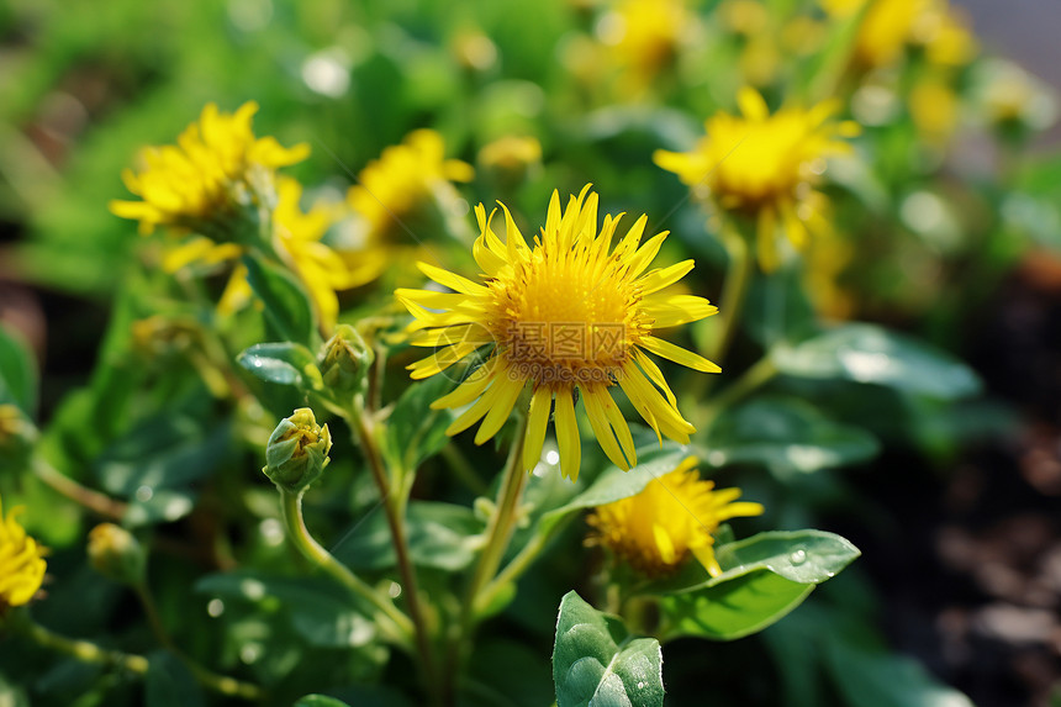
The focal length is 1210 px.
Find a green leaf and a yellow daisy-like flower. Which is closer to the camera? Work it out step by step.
Green leaf: pixel (877, 362), depth ≈ 18.8 cm
Yellow daisy-like flower: pixel (561, 331), depth ≈ 12.9 cm
Compare the depths: 12.9 < 18.8
Closer to the camera: yellow daisy-like flower
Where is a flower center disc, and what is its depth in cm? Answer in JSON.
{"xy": [566, 318], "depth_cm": 13.0}
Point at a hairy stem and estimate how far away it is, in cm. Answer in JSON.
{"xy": [397, 531], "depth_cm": 14.1}
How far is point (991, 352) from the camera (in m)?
0.24
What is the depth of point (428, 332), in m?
0.13
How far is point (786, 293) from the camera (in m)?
0.21
